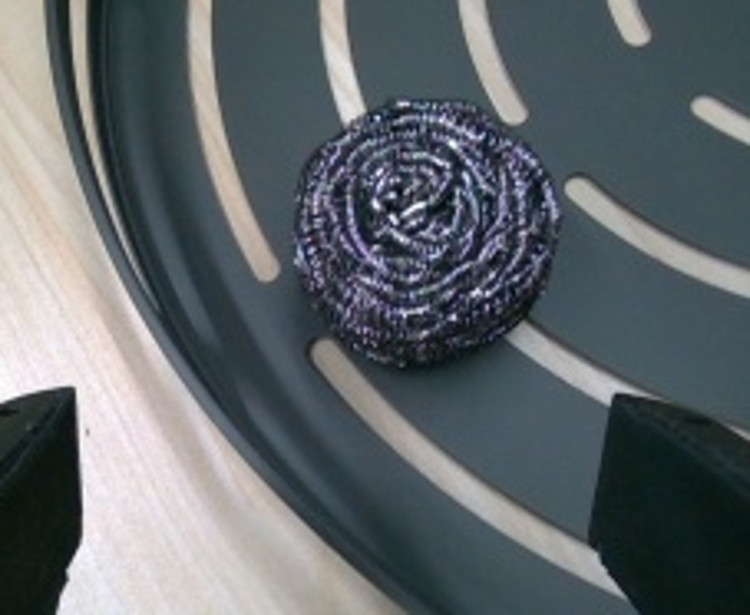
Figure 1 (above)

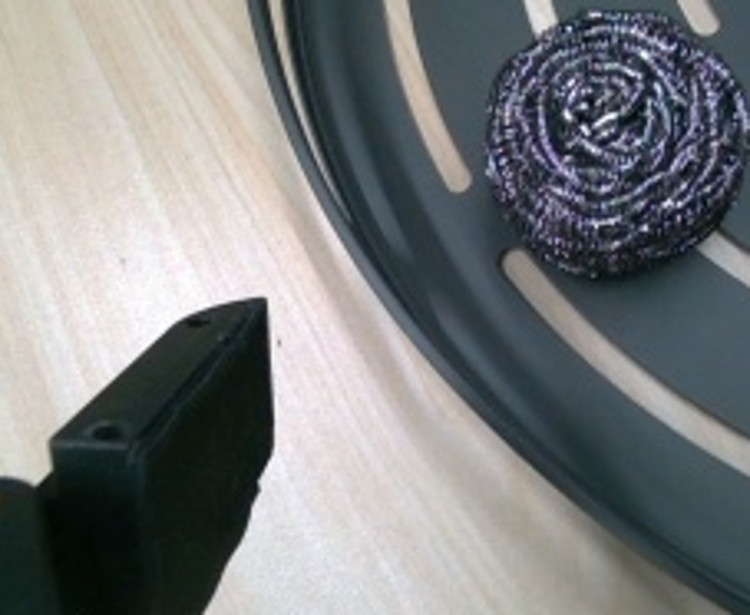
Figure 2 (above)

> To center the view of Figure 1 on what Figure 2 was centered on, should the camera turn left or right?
left
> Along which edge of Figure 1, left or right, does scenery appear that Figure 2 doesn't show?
right
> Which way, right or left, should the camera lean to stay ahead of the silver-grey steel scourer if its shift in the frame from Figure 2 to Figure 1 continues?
left
